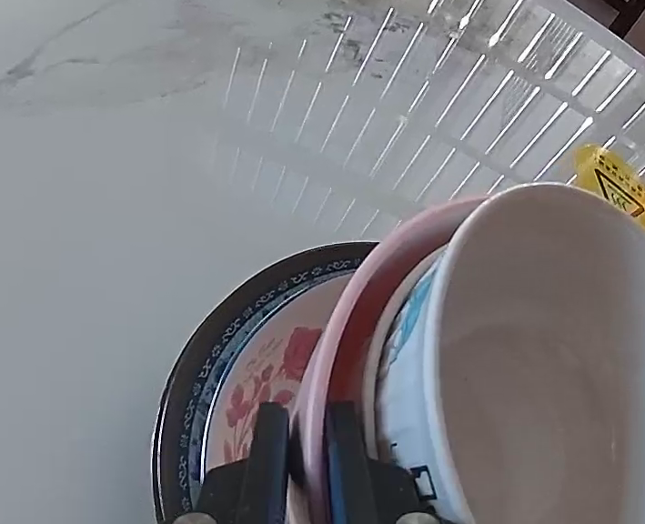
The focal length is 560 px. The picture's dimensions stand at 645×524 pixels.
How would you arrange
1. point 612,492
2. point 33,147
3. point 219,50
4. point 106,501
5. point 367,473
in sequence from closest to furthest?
point 367,473 < point 612,492 < point 106,501 < point 33,147 < point 219,50

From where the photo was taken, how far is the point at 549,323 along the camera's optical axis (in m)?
0.154

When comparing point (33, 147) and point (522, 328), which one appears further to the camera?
point (33, 147)

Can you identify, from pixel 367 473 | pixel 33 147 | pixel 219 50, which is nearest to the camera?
pixel 367 473

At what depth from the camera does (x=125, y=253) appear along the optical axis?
0.242m

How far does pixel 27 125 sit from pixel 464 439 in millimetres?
256

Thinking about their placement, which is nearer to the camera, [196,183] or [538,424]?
[538,424]

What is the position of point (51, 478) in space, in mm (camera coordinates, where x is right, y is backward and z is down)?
(-104, -185, 83)

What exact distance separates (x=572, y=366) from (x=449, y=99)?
0.877 ft

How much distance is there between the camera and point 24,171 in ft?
0.802

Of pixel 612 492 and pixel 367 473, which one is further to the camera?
pixel 612 492

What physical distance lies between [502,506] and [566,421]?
0.034 m

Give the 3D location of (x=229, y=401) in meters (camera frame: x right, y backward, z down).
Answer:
(-0.033, -0.190, 0.049)

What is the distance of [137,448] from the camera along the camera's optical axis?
20.3 centimetres

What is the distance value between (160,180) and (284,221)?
0.066m

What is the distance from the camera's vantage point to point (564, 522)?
5.52 inches

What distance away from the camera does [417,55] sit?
1.296 ft

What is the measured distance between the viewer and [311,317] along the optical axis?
218 millimetres

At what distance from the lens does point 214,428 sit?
18.3cm

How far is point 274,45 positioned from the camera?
1.146 ft

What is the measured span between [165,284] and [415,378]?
0.554ft

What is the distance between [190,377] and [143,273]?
2.60 inches

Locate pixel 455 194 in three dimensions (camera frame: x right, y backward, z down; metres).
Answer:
(0.081, -0.330, -0.041)
